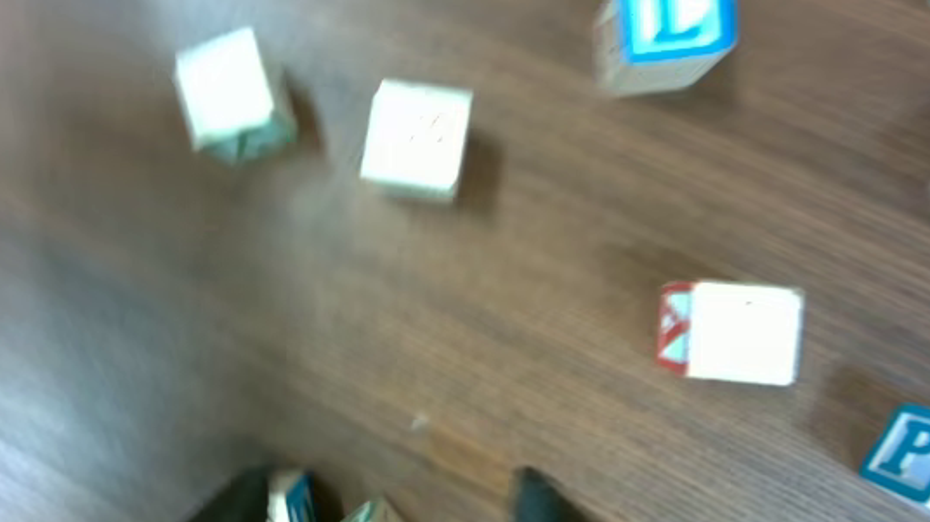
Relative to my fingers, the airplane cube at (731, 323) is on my right.
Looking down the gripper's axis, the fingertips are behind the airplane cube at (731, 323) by 8 centimeters.
